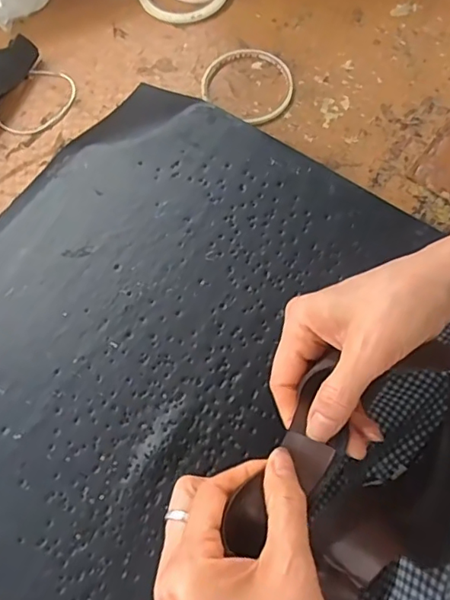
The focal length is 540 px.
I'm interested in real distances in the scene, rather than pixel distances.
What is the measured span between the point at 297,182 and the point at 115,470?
0.247 metres

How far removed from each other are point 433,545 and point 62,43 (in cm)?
54.3

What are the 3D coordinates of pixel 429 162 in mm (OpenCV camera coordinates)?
(178, -119, 443)

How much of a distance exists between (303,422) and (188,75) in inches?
13.59

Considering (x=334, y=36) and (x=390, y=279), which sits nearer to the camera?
(x=390, y=279)

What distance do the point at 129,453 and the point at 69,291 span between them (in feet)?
0.410

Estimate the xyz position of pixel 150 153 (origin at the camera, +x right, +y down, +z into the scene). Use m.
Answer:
(-0.062, -0.123, 0.444)

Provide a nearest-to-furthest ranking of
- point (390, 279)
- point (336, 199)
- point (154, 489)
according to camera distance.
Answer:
point (390, 279) < point (154, 489) < point (336, 199)

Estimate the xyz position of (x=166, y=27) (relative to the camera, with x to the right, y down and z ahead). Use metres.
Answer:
(-0.058, -0.270, 0.514)

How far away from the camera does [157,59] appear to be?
50.4cm

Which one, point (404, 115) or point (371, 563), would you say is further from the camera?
point (404, 115)

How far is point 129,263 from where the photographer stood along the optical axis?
41.4 centimetres

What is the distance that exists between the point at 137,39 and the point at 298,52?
15.9 centimetres

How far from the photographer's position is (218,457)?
0.366 m

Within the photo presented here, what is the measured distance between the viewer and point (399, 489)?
42.1 centimetres

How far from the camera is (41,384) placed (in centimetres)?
39.0

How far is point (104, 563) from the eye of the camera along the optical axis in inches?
13.85

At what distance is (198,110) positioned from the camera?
0.455 metres

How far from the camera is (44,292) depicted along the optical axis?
0.412 m

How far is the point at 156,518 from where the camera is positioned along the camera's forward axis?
0.358 meters

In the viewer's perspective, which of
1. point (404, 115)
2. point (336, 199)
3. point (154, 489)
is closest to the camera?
point (154, 489)

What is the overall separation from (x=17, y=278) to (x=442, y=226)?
0.335 meters

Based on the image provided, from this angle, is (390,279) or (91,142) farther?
(91,142)
